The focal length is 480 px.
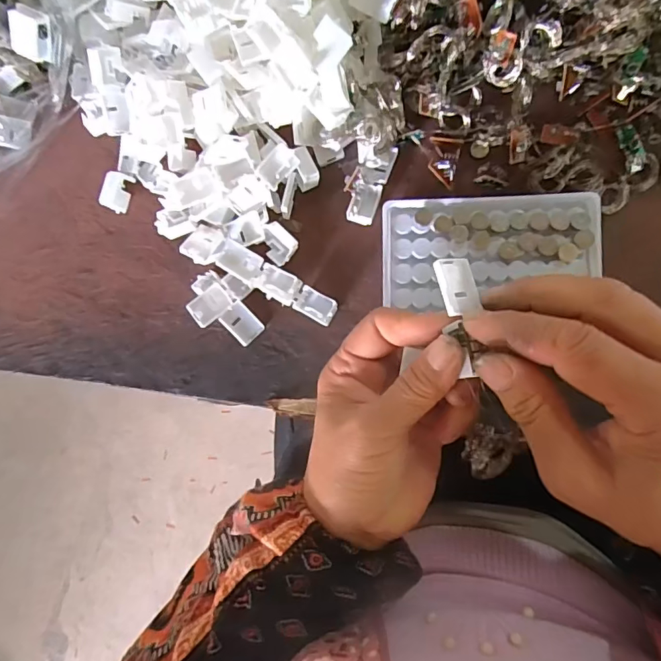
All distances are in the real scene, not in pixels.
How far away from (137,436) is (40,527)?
307 mm

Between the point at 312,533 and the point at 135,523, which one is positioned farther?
the point at 135,523

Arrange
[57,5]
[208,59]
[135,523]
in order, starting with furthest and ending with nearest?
1. [135,523]
2. [57,5]
3. [208,59]

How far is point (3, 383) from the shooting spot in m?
1.20

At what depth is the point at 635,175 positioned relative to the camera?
30.2 centimetres

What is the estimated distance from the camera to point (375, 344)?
0.24 m

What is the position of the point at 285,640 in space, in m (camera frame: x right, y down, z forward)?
(-0.022, 0.155, 0.241)

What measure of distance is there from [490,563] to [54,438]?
3.774ft

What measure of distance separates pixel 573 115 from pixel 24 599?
55.65 inches

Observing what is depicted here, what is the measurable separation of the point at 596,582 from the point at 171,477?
1.01m

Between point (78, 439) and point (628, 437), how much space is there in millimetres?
1240

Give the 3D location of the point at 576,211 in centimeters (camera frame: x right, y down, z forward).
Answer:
(15.0, -7.2, 29.3)

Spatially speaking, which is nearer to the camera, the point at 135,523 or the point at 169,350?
the point at 169,350

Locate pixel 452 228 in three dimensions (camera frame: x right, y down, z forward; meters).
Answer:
(0.076, -0.063, 0.298)

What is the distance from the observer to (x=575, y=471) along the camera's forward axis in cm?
18.5

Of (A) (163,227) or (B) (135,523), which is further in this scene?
(B) (135,523)

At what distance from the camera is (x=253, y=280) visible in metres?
0.33

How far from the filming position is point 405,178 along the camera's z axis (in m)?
0.33

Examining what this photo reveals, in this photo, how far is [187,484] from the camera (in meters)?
1.12

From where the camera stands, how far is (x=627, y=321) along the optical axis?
177 millimetres

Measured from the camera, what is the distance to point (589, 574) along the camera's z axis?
28.4 centimetres

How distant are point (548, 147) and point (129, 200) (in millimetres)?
286

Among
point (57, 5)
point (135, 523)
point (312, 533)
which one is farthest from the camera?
point (135, 523)
